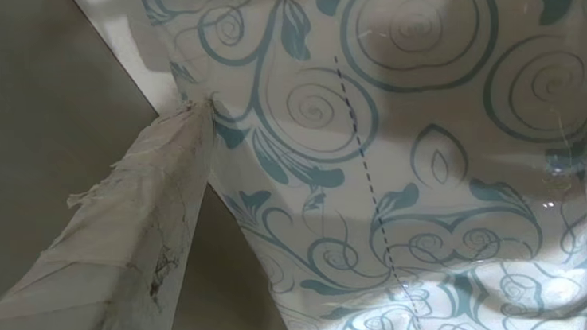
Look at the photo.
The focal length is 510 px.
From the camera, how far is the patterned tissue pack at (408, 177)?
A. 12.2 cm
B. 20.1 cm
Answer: A
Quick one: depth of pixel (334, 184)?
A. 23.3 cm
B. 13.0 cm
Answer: B
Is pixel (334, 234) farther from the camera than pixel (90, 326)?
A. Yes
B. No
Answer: A
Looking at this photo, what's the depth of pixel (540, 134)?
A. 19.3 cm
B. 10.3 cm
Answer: B
